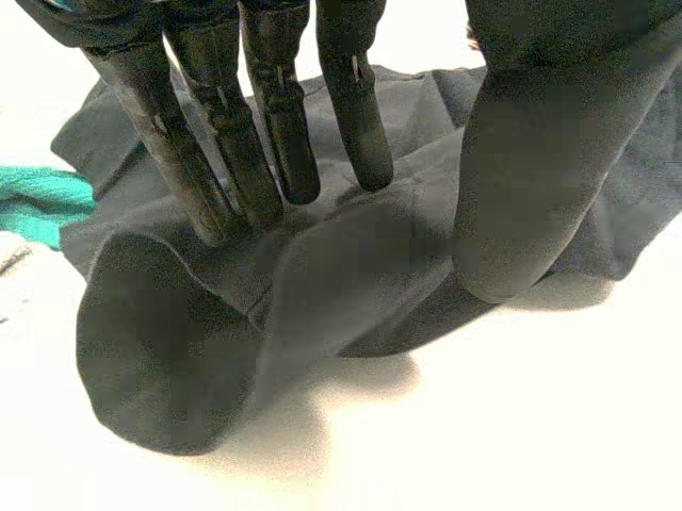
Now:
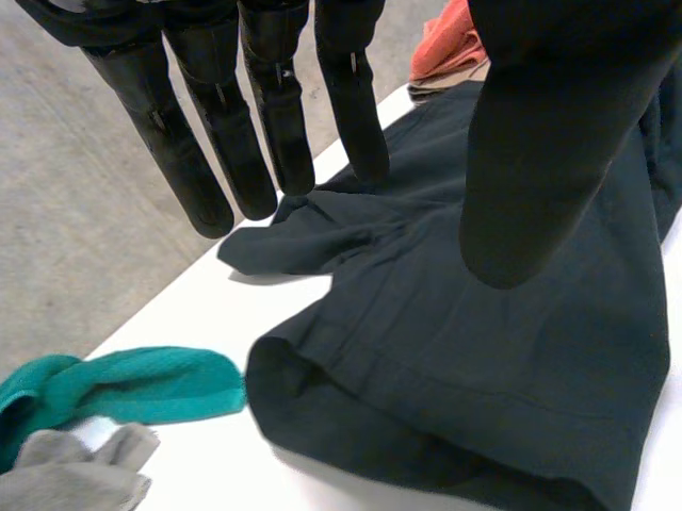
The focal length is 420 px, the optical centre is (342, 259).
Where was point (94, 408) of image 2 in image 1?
[4, 219]
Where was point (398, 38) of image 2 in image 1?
out of view
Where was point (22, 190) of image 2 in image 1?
out of view
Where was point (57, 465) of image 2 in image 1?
out of view
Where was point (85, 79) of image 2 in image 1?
out of view
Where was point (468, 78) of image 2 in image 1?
hidden
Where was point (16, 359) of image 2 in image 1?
out of view
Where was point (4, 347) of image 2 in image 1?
out of view
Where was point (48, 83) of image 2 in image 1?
out of view
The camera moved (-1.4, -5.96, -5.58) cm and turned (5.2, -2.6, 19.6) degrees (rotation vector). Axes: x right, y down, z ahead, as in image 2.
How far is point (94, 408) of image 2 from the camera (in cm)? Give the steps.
In image 1: (4, 219)
Lens distortion: small
Without the rotation = (4, 219) rotated by (-5.2, 2.6, -19.6) degrees = (44, 366)
Disparity in x = 44 - 94 = -50 px
Pixels from centre = 44 - 342 = -298 px
Depth = (focal length · move right - pixels from centre · move ahead) / disparity = (420 · (-1.4) - (-298) · (-5.58)) / (-50) = (-588 - 1662.84) / (-50) = -2250.84 / (-50) = 45.0 cm
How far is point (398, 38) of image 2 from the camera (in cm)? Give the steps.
In image 1: out of view, so can't triangulate
Depth ≈ 100.3 cm
